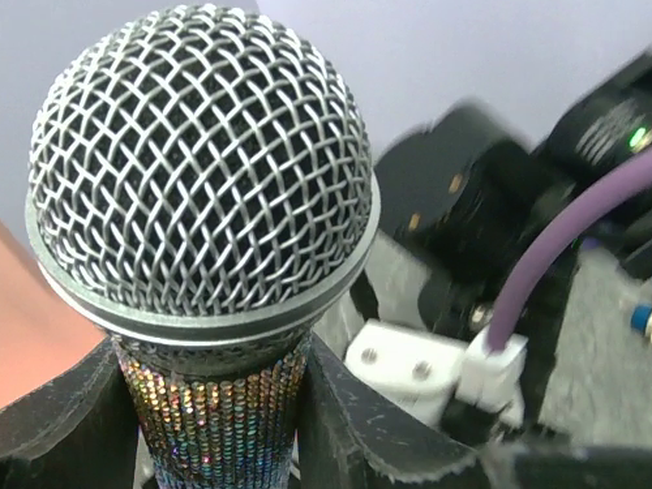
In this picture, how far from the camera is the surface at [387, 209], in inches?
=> approx. 10.1 in
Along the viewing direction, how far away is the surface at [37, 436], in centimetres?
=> approx. 7.2 cm
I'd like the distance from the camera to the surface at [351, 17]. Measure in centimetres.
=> approx. 84.6 cm
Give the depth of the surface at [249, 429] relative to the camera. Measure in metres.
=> approx. 0.106 m
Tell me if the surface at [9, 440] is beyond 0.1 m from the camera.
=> no
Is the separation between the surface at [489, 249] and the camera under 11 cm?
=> no
